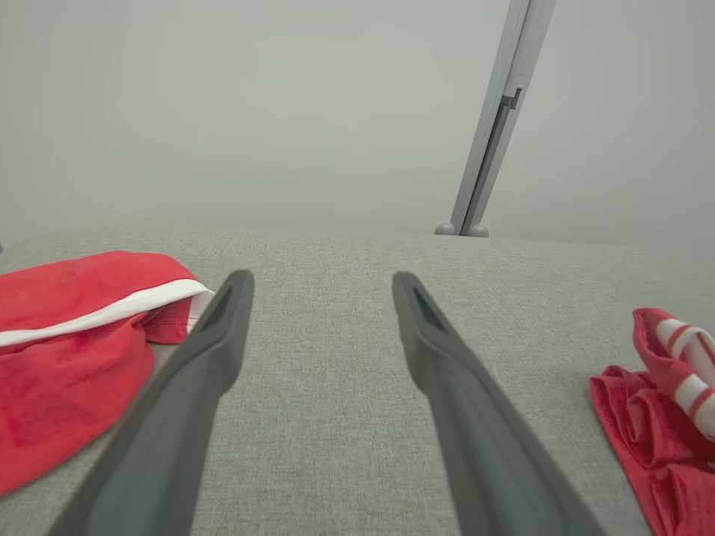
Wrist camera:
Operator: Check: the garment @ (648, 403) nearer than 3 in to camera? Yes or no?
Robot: No.
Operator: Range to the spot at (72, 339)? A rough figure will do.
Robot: Depth: 8 in.
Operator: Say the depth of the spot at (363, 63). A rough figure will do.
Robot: Its depth is about 23 in.
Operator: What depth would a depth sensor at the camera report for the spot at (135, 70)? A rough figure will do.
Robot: Depth: 22 in.
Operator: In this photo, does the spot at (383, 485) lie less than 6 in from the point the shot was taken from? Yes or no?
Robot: No.
